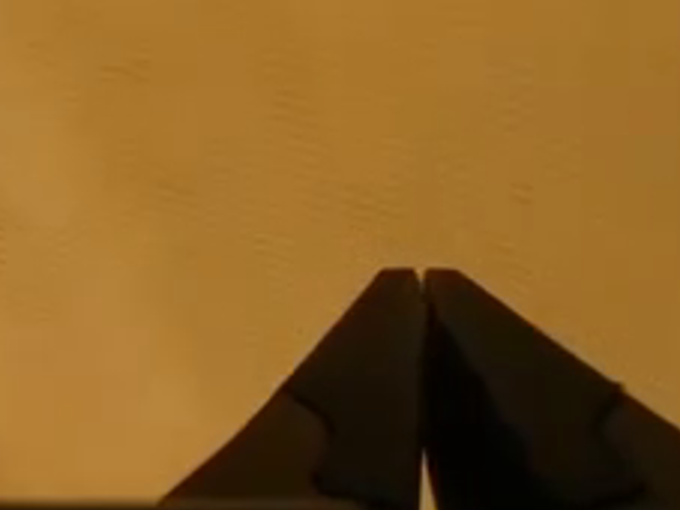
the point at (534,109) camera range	13.4cm
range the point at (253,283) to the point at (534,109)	5.3cm
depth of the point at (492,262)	14.6cm
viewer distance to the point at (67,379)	17.5cm
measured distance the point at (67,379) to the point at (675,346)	10.3cm
